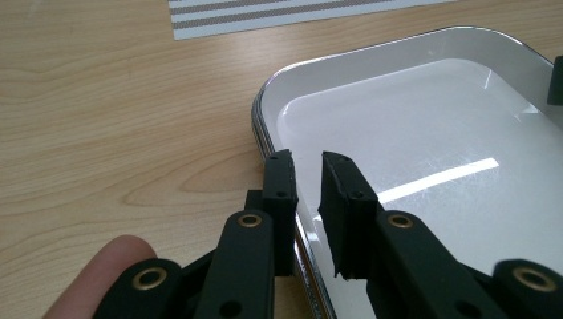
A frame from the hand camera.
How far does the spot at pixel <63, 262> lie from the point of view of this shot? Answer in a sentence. Relative to the camera, the spot at pixel <63, 262> sits at a depth of 12.3 centimeters.
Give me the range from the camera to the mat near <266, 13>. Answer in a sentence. The z-distance from the camera to the mat near <266, 13> is 24.3 centimeters.
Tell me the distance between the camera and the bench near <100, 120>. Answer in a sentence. The camera sees the bench near <100, 120> at a depth of 17.0 centimeters.
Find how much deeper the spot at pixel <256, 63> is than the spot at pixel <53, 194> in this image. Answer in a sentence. The depth offset of the spot at pixel <256, 63> relative to the spot at pixel <53, 194> is 6.4 centimeters.
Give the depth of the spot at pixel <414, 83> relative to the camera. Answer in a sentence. From where the picture was taken, the spot at pixel <414, 83> is about 19.1 centimeters away.
